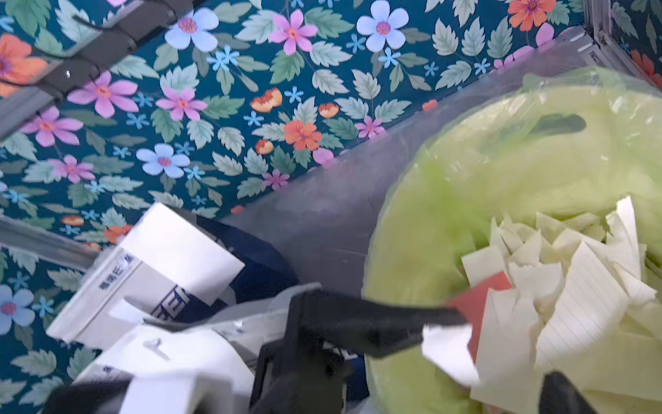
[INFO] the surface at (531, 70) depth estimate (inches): 24.5
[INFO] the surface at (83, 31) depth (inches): 23.9
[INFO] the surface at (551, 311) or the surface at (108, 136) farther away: surface at (108, 136)
